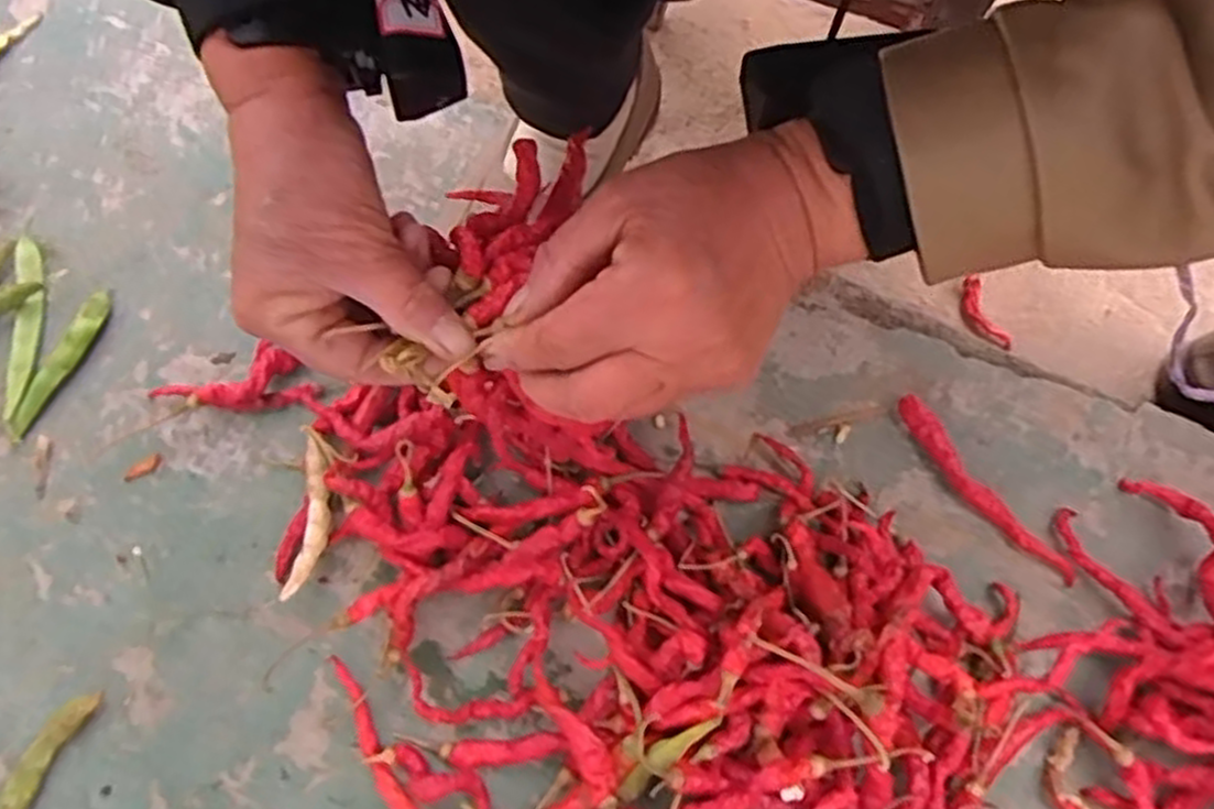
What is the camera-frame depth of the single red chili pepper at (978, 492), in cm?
44.8
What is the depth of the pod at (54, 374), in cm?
48.6
